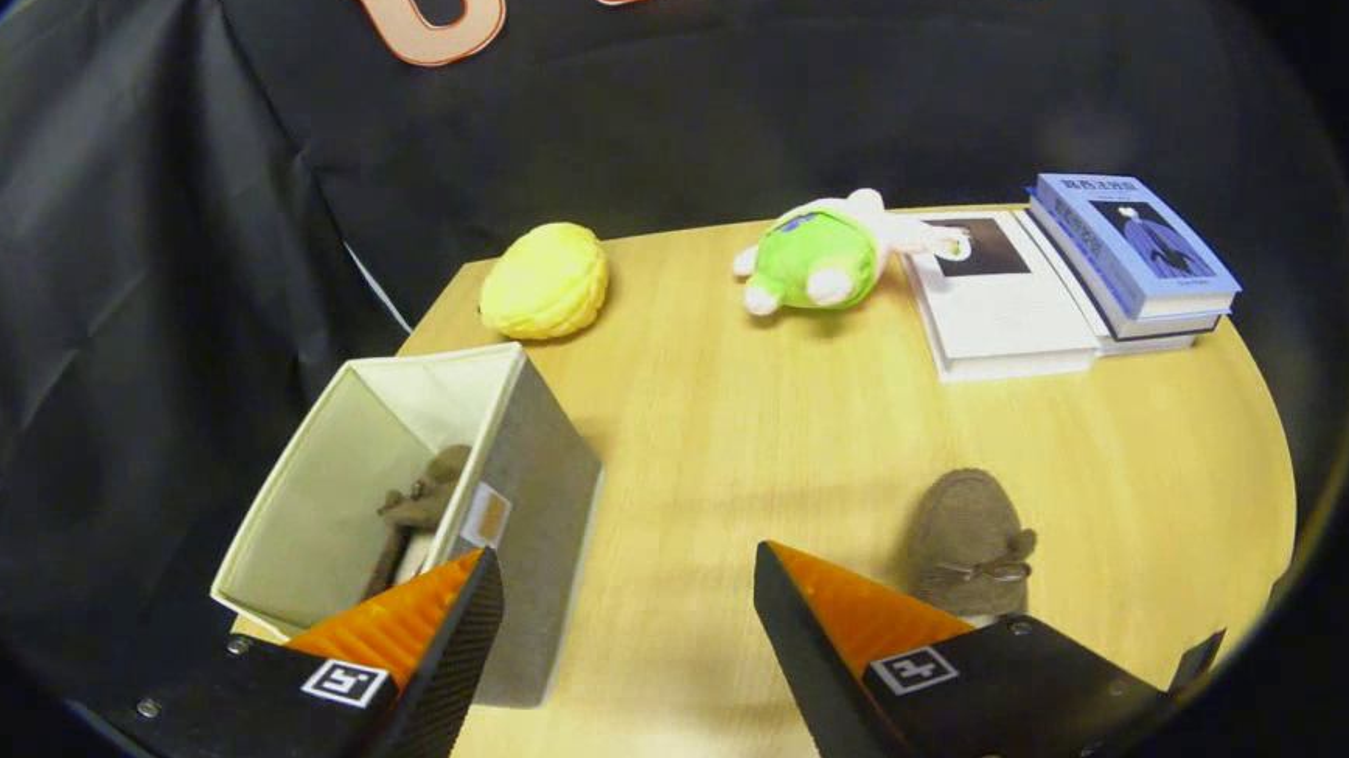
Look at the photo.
Looking at the brown fuzzy shoe @ 972,544 and the yellow plush bun, what sits nearer the lens is the brown fuzzy shoe.
In reality, the yellow plush bun is fourteen centimetres wide.
Between the green plush toy @ 813,267 and the storage box @ 404,404, the distance is thirty-eight centimetres.
